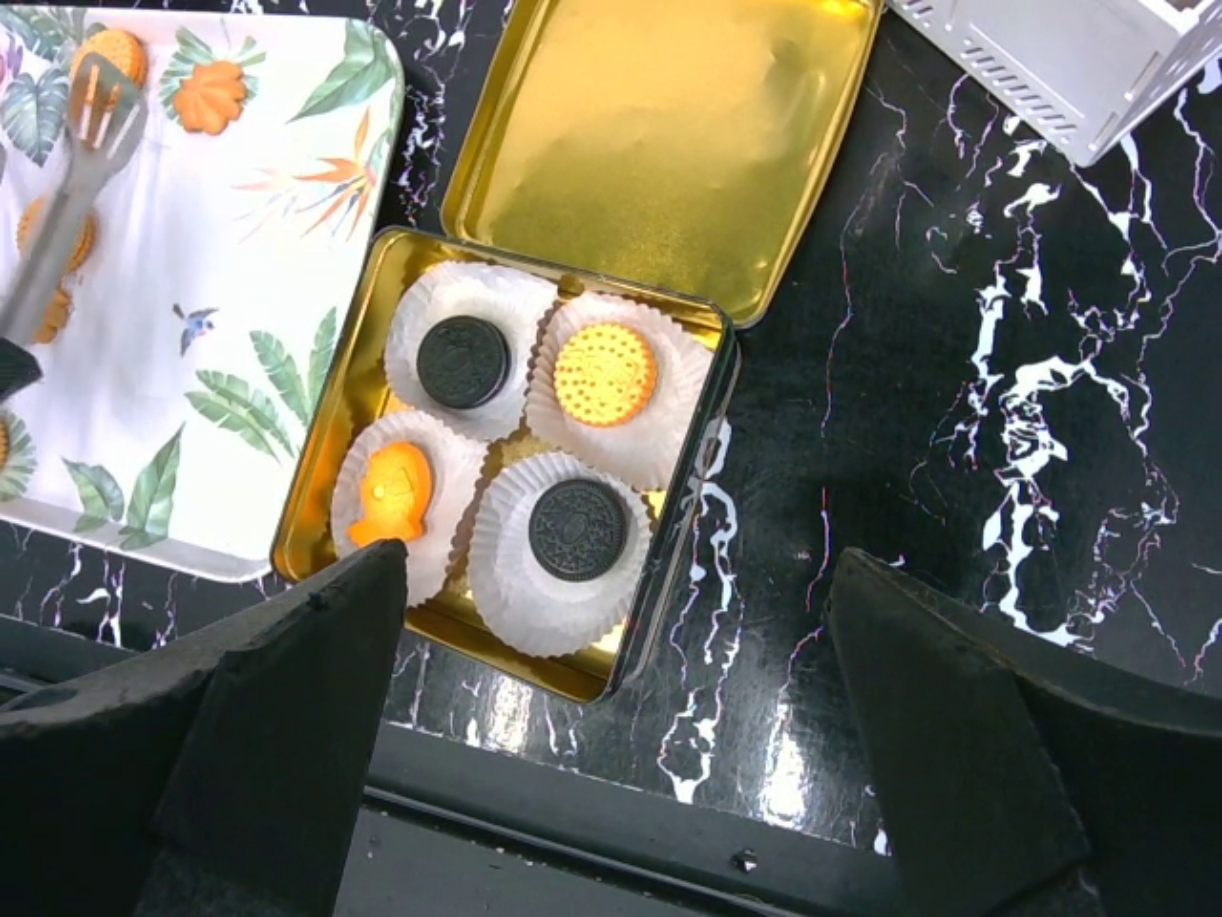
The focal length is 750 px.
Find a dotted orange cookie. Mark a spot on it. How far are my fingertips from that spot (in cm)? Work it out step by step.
Where the fingertips would meet: at (609, 564), depth ≈ 14.9 cm
Dotted orange cookie: at (604, 377), depth ≈ 34.0 cm
Ahead = object depth - fingertip depth = 34.0 - 14.9 = 19.1 cm
Right of the fingertips ≈ -0.5 cm
Down from the fingertips ≈ -6.0 cm
Total distance = √(ahead² + right² + down²) = √(19.1² + (-0.5)² + (-6.0)²) = 20.0 cm
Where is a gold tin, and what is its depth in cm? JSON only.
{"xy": [652, 144], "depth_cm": 36.1}
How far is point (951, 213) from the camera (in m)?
0.325
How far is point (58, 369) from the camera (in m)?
0.438
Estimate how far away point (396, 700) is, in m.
0.373
